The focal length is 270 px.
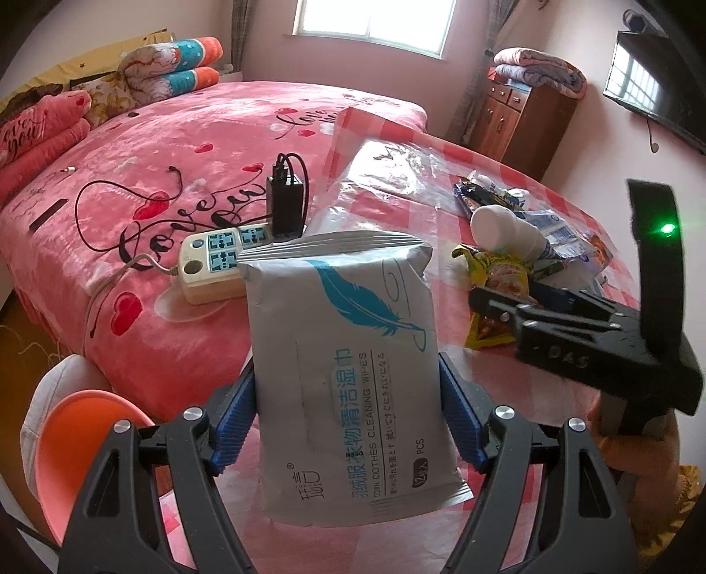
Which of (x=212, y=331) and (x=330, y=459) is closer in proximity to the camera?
(x=330, y=459)

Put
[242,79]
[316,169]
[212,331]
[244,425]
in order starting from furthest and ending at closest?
[242,79] > [316,169] > [212,331] > [244,425]

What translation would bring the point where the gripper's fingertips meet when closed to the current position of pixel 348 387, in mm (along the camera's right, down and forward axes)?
(0, 3, -32)

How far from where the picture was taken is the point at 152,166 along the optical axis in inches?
18.92

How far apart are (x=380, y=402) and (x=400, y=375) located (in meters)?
0.01

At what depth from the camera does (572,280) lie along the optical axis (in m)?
0.20

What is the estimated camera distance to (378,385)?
9.9 centimetres

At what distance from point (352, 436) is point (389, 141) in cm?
40.9

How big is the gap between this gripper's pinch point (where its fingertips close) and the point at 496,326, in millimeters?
112

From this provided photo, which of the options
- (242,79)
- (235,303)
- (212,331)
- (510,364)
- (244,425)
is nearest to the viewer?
(244,425)

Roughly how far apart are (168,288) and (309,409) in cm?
26.5

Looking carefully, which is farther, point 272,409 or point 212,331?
point 212,331

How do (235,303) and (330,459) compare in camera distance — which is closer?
(330,459)

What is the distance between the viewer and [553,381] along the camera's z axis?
0.16 m

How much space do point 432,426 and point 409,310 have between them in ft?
0.16

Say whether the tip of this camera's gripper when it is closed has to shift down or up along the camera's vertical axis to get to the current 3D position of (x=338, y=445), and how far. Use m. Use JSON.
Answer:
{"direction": "down", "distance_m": 0.026}

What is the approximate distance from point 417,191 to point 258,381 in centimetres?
26.8

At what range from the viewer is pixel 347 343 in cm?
10.2

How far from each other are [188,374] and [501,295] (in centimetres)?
26.9

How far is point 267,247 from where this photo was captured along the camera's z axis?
0.13m

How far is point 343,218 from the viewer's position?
235 millimetres

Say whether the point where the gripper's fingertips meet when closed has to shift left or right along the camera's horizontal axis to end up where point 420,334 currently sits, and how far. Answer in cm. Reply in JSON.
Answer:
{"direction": "right", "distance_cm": 2.9}

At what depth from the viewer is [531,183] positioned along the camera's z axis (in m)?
0.40

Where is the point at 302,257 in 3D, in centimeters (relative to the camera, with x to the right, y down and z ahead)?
(-2.1, -1.4, 12.0)

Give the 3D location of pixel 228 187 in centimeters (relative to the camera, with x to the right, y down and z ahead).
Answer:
(-21.7, -18.2, 43.0)

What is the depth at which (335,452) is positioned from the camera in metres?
0.09

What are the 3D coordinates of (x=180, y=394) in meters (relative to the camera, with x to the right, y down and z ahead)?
(-0.164, 0.103, 0.212)
